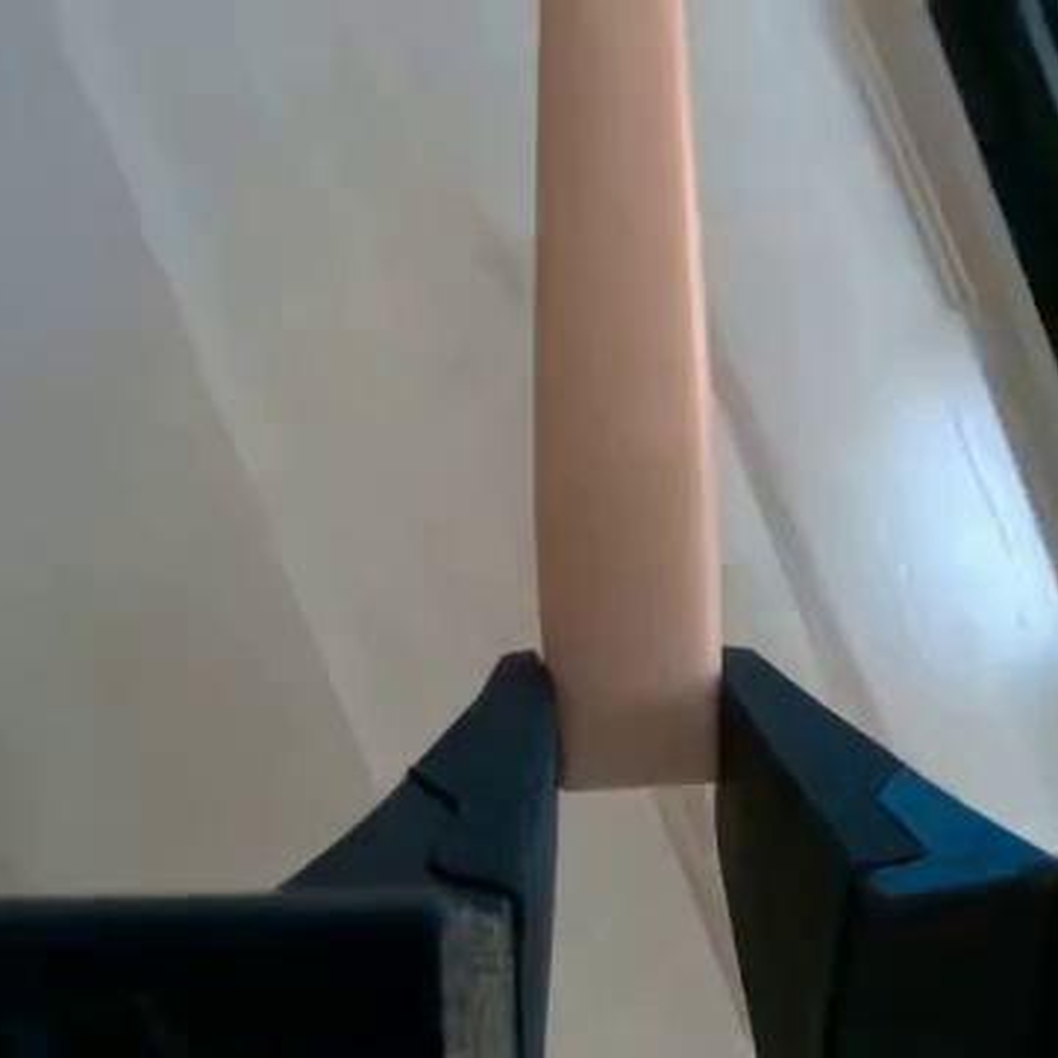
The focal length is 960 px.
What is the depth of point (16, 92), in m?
0.132
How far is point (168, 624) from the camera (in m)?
0.133
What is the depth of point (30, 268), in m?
0.130
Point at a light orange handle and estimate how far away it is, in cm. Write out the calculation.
Position in the image: (624, 383)
Edges: (535, 396), (708, 388)
Apparent size = √((708 - 535)² + (396 - 388)²) = 173 px
Real size ≈ 1.6 cm
Distance = focal length × real size / apparent size = 960 × 1.6 / 173 = 8.9 cm
